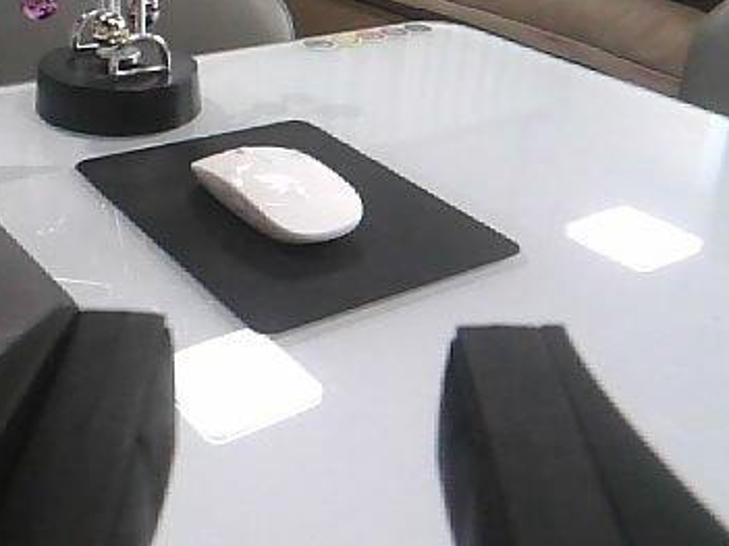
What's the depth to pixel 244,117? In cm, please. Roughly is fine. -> 66
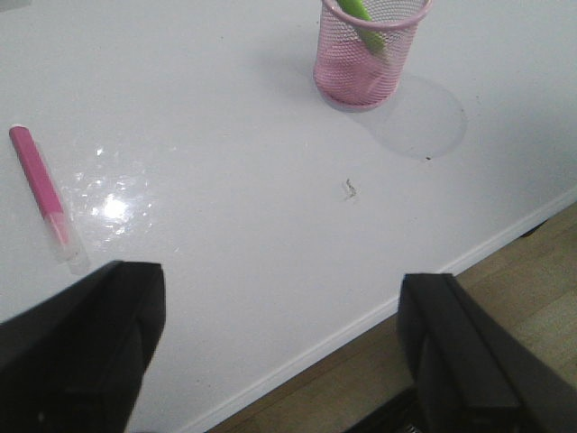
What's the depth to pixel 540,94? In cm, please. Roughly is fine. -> 42
